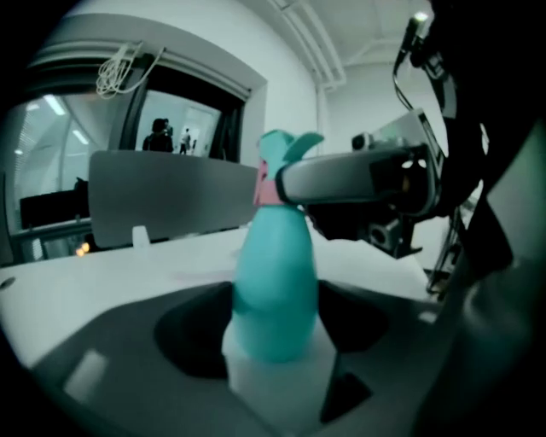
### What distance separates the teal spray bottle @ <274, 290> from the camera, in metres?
0.064

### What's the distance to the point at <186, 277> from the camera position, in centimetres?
18.1

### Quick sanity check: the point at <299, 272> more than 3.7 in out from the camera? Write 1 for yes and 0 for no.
0

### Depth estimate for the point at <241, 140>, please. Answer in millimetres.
872

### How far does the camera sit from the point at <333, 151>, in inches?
66.1

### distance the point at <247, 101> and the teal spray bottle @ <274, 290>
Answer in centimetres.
122.2

